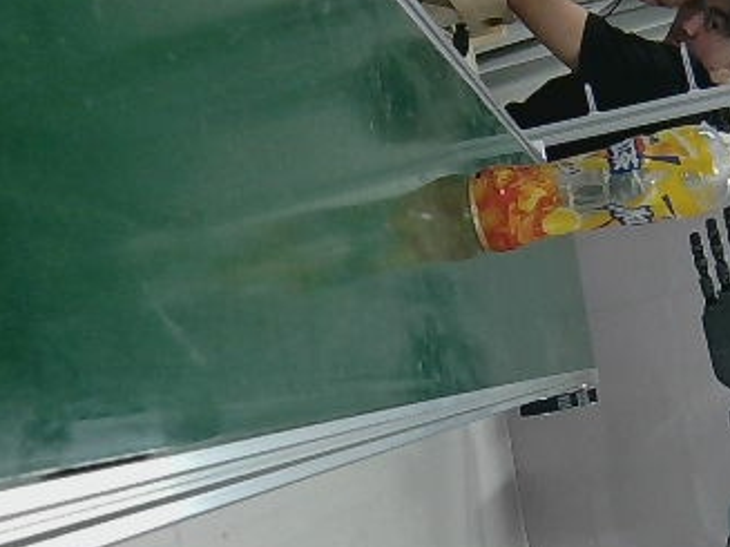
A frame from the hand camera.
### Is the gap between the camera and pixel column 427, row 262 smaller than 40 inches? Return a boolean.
True

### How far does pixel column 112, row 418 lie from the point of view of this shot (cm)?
Around 25.5 centimetres

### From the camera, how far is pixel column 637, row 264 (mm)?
Around 1697 millimetres

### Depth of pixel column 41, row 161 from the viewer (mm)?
Around 249 millimetres

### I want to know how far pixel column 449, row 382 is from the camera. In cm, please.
Around 60.6 centimetres

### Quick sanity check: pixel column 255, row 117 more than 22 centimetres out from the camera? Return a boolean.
True

